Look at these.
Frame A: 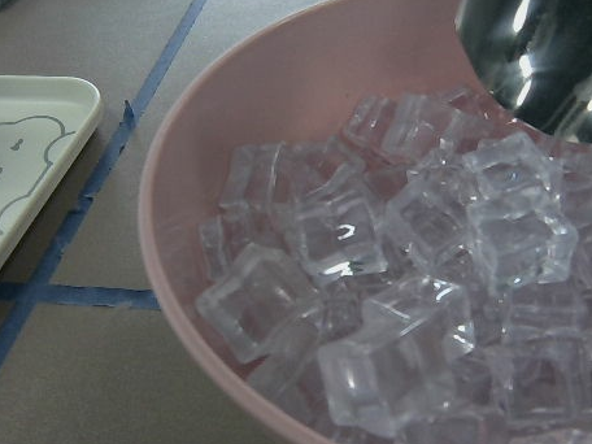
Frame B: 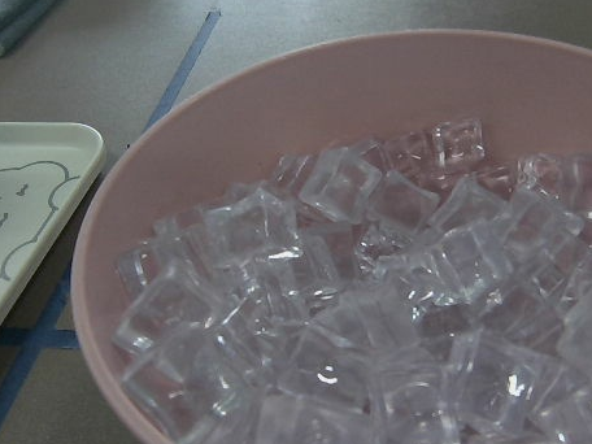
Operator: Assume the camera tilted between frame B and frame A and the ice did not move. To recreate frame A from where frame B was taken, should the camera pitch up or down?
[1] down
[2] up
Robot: 2
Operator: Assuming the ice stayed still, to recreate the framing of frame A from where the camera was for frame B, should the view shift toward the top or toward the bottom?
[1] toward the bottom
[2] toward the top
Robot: 2
